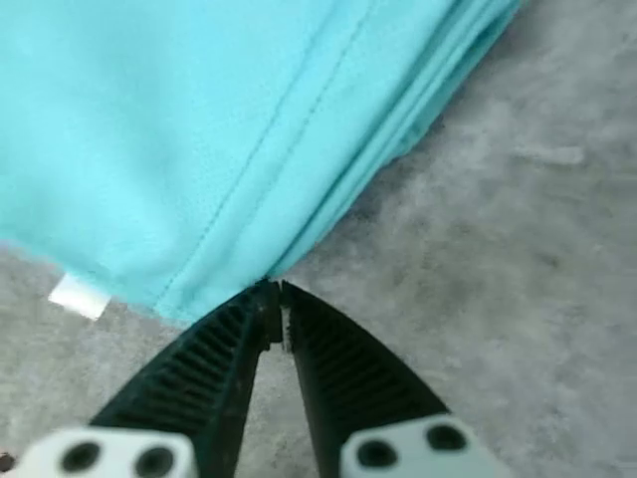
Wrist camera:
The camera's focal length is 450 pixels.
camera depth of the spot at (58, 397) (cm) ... 16.2
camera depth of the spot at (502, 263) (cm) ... 13.7
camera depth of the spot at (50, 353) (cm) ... 15.4
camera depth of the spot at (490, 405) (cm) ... 16.2
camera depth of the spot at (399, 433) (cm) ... 7.7
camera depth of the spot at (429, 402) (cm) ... 8.6
